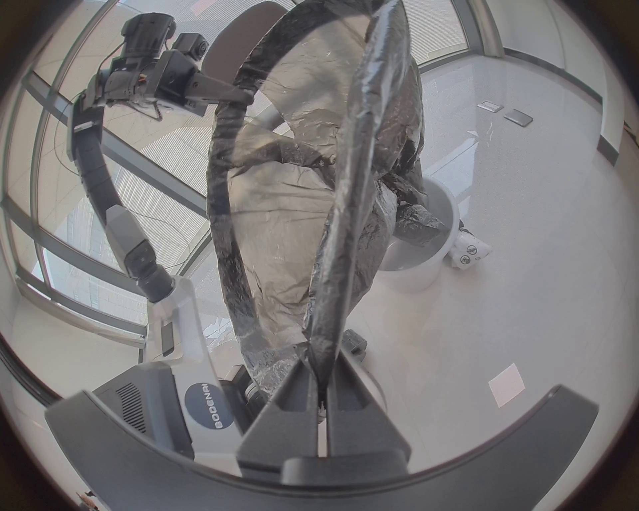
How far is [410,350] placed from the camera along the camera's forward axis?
1.238 ft

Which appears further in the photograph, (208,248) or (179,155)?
(208,248)

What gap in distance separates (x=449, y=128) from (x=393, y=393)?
1.032 metres

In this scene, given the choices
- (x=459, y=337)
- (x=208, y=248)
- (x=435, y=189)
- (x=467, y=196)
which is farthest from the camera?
(x=208, y=248)

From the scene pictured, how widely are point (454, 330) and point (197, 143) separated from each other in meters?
1.617

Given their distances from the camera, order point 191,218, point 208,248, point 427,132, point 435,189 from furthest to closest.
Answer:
1. point 208,248
2. point 191,218
3. point 427,132
4. point 435,189

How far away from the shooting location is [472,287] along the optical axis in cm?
34.8

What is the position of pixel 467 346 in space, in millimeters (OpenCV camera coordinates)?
(357, 220, 303)

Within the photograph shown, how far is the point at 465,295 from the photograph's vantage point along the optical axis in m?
0.352

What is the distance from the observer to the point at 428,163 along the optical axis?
0.553 m

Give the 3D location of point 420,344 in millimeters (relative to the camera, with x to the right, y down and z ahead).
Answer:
(257, 228, 371)

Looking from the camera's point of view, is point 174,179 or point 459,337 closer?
point 459,337

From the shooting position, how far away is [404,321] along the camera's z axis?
418 millimetres

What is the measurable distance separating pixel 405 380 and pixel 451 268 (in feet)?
1.047

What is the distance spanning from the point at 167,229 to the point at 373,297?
164.1cm

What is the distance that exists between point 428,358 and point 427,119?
3.342ft

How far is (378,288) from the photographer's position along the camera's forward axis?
0.496 meters

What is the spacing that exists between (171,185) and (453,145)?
5.272 feet

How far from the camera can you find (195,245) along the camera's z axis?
1.435 meters

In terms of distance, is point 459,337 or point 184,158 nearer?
point 459,337

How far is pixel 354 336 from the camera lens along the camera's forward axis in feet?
1.346

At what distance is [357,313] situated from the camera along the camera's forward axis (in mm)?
498

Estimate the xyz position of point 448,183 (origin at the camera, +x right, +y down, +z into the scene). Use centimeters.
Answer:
(44.6, -24.7, 48.1)
